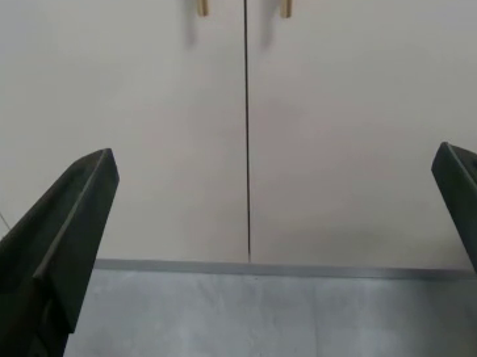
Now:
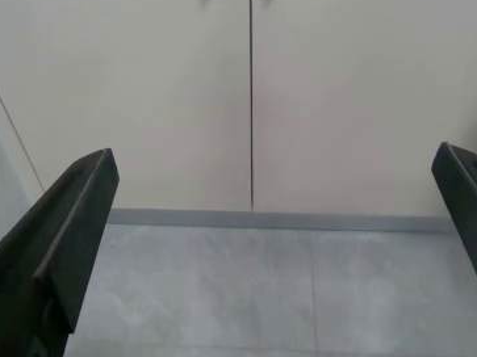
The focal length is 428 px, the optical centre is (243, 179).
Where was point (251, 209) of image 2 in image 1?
[248, 260]
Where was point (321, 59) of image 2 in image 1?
[329, 108]
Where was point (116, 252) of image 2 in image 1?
[98, 303]
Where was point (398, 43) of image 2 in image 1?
[421, 92]
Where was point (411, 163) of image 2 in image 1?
[430, 216]
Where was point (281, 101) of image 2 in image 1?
[282, 153]
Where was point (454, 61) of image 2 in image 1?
out of view
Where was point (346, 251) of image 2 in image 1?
[353, 302]
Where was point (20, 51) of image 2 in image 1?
out of view
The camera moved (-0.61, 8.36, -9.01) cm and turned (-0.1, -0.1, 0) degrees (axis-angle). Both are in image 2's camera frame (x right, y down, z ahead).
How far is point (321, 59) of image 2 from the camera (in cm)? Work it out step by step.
Same point in image 1: (329, 108)
Lens distortion: small
Corrected for the turn = (329, 108) rotated by (0.1, 0.1, 0) degrees = (330, 107)
Disparity in y = 107 - 59 = 48 px
Pixels from centre = 107 - 179 = -72 px
Depth = (focal length × move down - pixels from centre × move ahead) / disparity = (428 × 8.36 - (-72) × (-9.01)) / 48 = (3578.08 - 648.72) / 48 = 2929.36 / 48 = 61.0 cm
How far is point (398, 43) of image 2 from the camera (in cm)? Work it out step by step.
Same point in image 1: (421, 92)
Lens distortion: small
Corrected for the turn = (421, 92) rotated by (0.1, 0.1, 0) degrees = (422, 91)
Disparity in y = 91 - 43 = 48 px
Pixels from centre = 91 - 179 = -88 px
Depth = (focal length × move down - pixels from centre × move ahead) / disparity = (428 × 8.36 - (-88) × (-9.01)) / 48 = (3578.08 - 792.88) / 48 = 2785.2 / 48 = 58.0 cm
